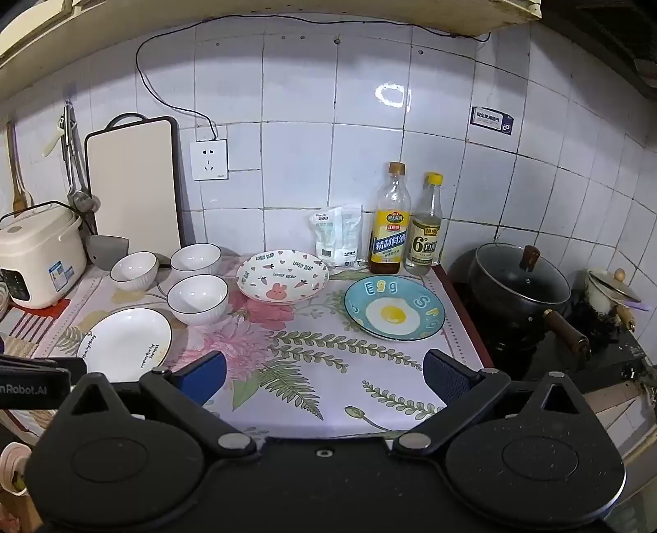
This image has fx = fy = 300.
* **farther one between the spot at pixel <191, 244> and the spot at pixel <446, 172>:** spot at pixel <191, 244>
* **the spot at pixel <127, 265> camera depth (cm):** 62.6
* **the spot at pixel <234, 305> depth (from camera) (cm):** 60.0
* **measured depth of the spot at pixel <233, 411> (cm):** 40.7
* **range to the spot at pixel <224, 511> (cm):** 3.8
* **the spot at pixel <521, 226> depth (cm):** 70.8
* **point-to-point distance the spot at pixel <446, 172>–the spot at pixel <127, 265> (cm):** 78.3
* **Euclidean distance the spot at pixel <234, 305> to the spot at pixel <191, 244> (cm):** 25.6
